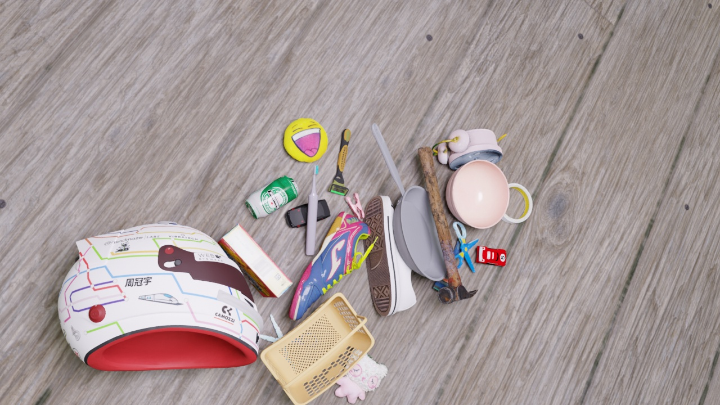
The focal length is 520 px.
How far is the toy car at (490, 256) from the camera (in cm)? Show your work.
Edge pixels: (476, 254), (506, 258)
True size parallel to the image plane ≈ 6.9 cm
Apparent size = sqrt((506 - 476)^2 + (258 - 254)^2) = 30 px
Depth = focal length * true size / apparent size = 520 * 6.9 / 30 = 119.6 cm
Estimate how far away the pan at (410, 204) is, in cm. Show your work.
Edge pixels: (377, 125), (414, 271)
True size parallel to the image plane ≈ 30.4 cm
Apparent size = sqrt((414 - 377)^2 + (271 - 125)^2) = 151 px
Depth = focal length * true size / apparent size = 520 * 30.4 / 151 = 104.7 cm
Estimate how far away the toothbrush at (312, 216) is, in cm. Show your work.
Edge pixels: (314, 166), (309, 255)
True size parallel to the image plane ≈ 17.6 cm
Apparent size = sqrt((314 - 309)^2 + (255 - 166)^2) = 89 px
Depth = focal length * true size / apparent size = 520 * 17.6 / 89 = 102.8 cm
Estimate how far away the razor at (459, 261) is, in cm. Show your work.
Edge pixels: (460, 240), (433, 290)
True size parallel to the image plane ≈ 12.5 cm
Apparent size = sqrt((460 - 433)^2 + (290 - 240)^2) = 57 px
Depth = focal length * true size / apparent size = 520 * 12.5 / 57 = 114.0 cm
